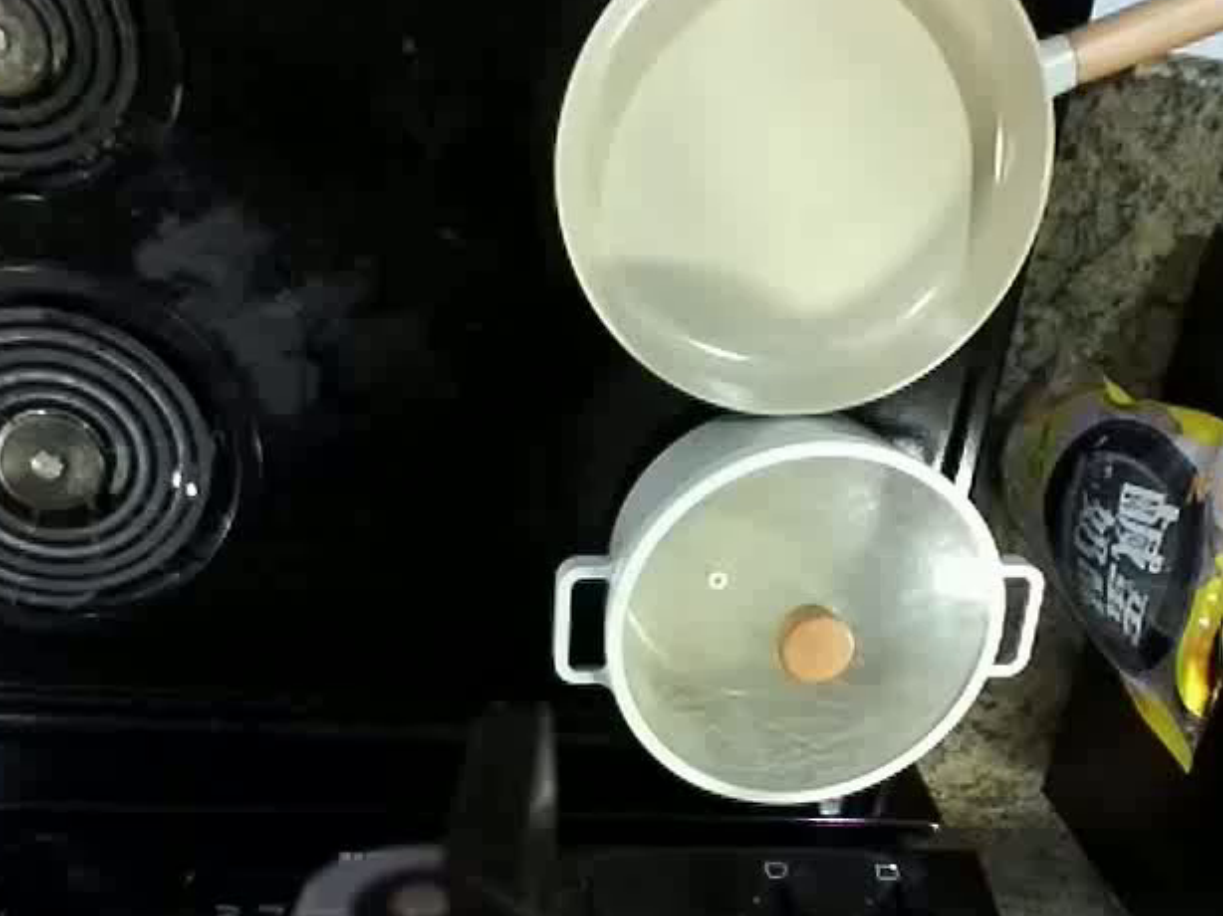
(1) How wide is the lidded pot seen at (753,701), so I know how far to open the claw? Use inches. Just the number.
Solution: 9.4
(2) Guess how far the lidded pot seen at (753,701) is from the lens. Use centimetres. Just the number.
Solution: 90.7
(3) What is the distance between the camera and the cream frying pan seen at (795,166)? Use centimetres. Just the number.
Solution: 84.8
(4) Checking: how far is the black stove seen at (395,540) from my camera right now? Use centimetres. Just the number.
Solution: 93.1
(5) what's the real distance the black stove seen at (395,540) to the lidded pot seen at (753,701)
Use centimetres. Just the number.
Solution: 25.0
